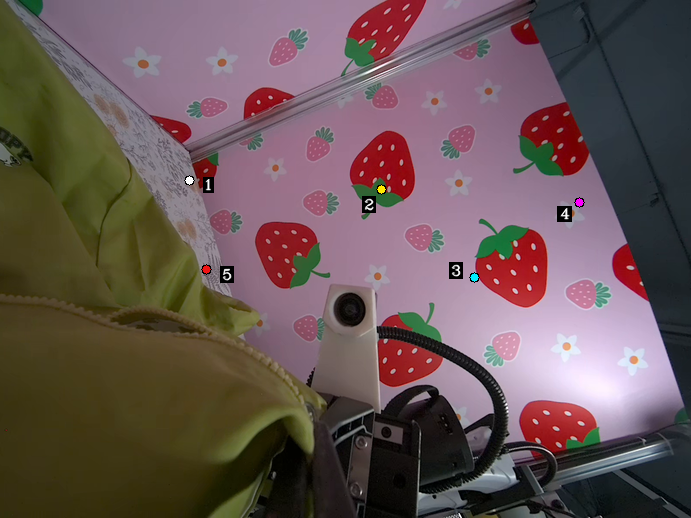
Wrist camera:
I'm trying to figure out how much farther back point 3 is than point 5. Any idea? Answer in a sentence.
Relative to point 5, point 3 is further back by 15.0 cm.
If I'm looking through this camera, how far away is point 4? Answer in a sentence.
Measured from the camera, point 4 is 75.2 cm away.
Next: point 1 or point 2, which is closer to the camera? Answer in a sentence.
Weighing point 1 against point 2 for camera distance, the nearer is point 1.
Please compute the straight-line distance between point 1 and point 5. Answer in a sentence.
The direct distance between point 1 and point 5 works out to 21.2 cm.
